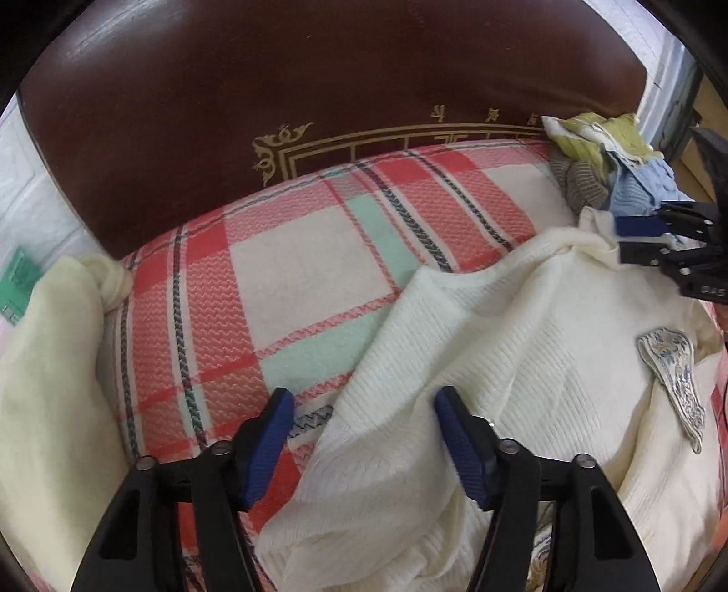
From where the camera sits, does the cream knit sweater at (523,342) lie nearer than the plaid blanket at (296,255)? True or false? true
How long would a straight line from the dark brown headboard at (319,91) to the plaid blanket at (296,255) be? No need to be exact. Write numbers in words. twelve centimetres
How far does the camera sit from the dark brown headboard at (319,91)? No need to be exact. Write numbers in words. fifteen centimetres
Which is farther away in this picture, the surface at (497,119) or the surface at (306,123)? the surface at (497,119)
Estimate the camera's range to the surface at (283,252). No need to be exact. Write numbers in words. fifteen centimetres
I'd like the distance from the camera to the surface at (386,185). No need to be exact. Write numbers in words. eighteen centimetres
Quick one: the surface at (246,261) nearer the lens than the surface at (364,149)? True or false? true
